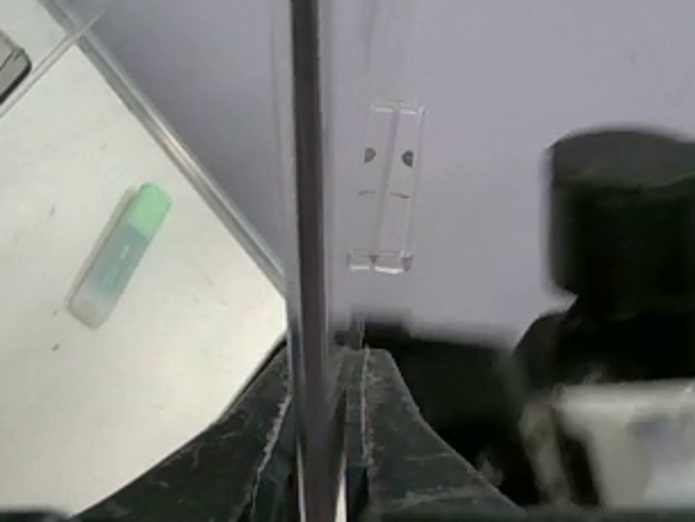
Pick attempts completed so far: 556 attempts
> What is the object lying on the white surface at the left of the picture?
A pale green capped marker
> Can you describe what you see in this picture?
Dark gripper fingers hold a long, thin, upright object with a dark edge, with a pale green capped marker on a white surface to the left, a clear rectangular piece on a greyish-purple surface, and blurry black objects to the right.
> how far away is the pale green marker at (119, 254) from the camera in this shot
Somewhere near 56.1 centimeters.
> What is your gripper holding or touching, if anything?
A long, thin strip with a dark edge
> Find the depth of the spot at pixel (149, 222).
I'd estimate 58.8 centimeters.
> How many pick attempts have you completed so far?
556 attempts
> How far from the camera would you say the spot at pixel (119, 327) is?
I'd estimate 54.6 centimeters.
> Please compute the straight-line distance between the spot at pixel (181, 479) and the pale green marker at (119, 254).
They're about 48.9 centimeters apart.
